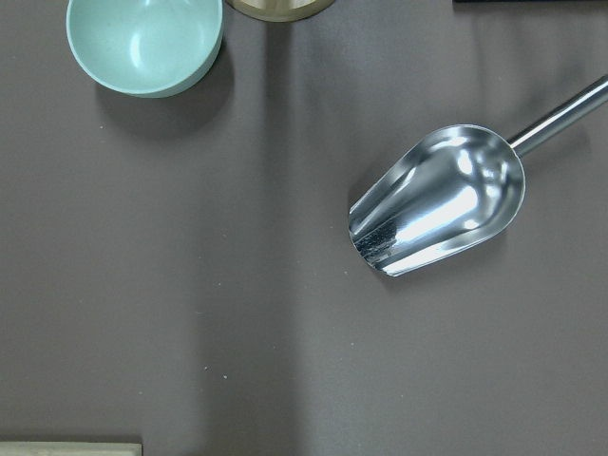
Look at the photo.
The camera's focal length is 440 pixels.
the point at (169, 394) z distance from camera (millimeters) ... 398
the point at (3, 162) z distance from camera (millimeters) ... 426
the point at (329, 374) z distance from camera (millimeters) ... 390
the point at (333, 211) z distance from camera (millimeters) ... 402
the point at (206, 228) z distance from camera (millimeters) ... 408
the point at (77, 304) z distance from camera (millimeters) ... 410
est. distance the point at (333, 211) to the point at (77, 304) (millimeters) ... 255
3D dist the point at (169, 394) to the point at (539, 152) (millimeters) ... 398
